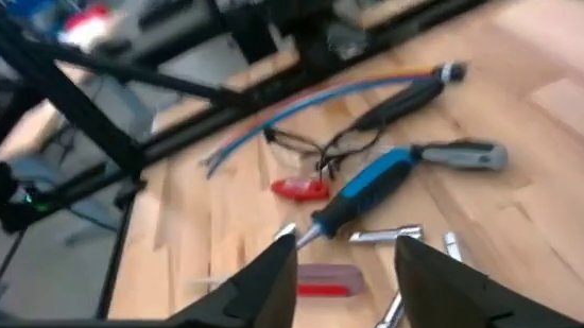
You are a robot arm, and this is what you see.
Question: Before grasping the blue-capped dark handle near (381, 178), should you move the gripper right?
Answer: yes

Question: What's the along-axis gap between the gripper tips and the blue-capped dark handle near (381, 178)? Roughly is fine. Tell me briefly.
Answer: Roughly 23 cm.

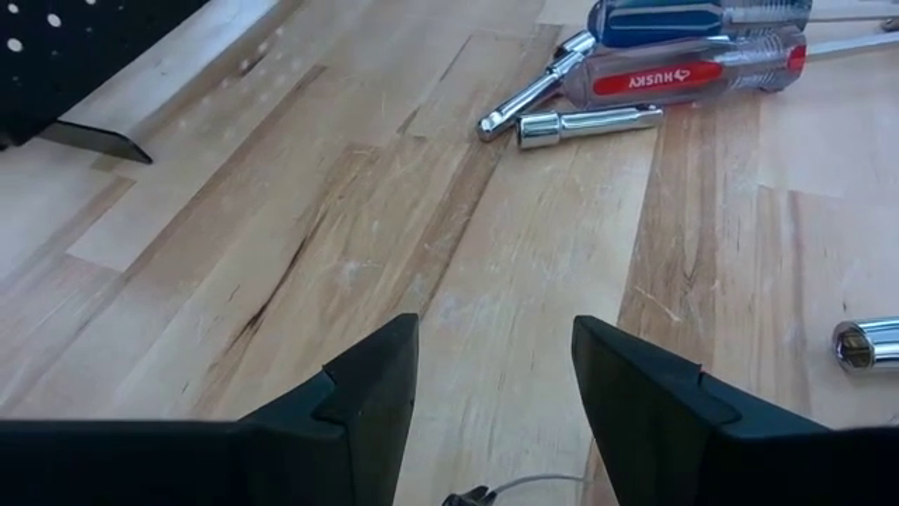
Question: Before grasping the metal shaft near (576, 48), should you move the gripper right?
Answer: yes

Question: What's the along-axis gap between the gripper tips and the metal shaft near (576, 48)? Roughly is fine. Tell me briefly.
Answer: Roughly 18 cm.

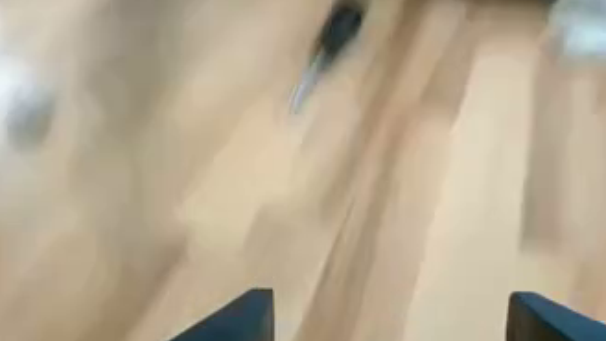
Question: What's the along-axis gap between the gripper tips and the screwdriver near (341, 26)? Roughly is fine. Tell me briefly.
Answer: Roughly 38 cm.

